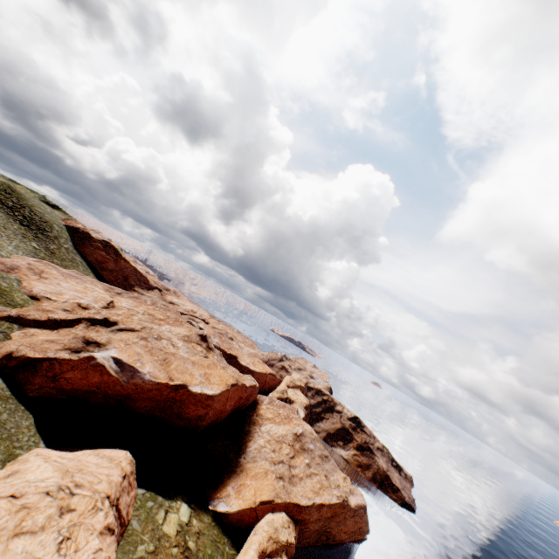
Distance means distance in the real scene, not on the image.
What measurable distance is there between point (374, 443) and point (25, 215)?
9215cm

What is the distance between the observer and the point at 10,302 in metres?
32.1

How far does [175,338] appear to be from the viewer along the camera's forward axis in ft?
168

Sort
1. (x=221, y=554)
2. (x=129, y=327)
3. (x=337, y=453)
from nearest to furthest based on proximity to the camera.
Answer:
(x=221, y=554), (x=129, y=327), (x=337, y=453)

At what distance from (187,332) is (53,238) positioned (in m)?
31.6

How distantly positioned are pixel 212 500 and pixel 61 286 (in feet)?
120

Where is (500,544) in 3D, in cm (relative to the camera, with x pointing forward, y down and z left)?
(7281, 6906, -5745)

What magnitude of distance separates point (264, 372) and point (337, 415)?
25230mm

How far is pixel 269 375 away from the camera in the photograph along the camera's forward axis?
7150cm

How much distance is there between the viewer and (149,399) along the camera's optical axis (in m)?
33.9

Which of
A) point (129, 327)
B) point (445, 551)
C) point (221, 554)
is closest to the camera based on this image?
point (221, 554)

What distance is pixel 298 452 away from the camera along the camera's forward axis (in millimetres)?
45281

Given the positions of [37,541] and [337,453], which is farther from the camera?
[337,453]

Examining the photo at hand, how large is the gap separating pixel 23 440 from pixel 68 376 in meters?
5.80

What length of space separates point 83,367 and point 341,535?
38951mm

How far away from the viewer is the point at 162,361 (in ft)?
129

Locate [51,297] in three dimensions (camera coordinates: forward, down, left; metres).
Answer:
(38.19, 2.45, 31.21)

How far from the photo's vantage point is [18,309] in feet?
105

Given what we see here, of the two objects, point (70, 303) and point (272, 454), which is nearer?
point (70, 303)

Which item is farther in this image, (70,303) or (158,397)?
(70,303)

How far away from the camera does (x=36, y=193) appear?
247 ft

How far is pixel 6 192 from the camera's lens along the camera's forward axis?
5209 cm

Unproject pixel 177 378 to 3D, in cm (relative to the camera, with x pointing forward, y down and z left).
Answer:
(3516, 1247, 1280)
